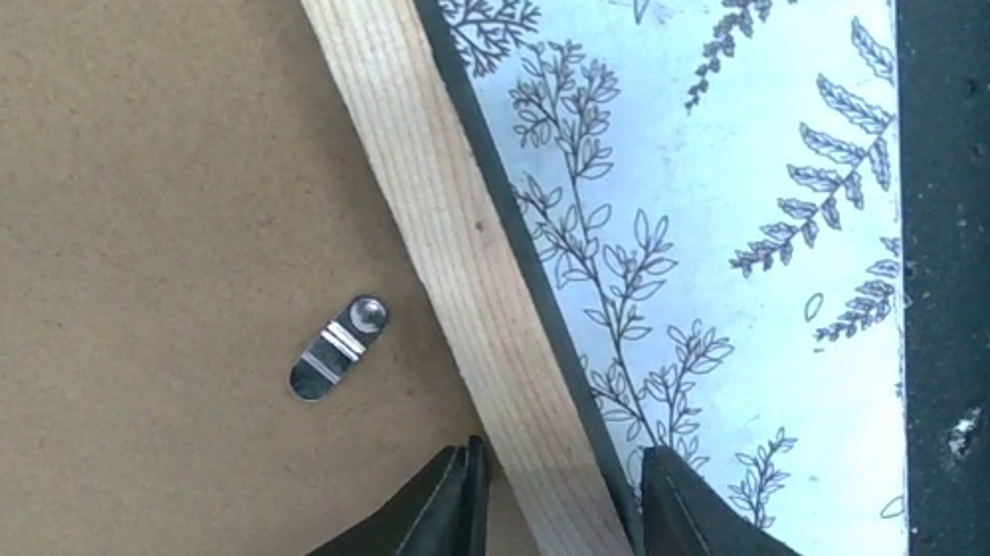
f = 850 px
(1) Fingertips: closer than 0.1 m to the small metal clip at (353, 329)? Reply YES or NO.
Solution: YES
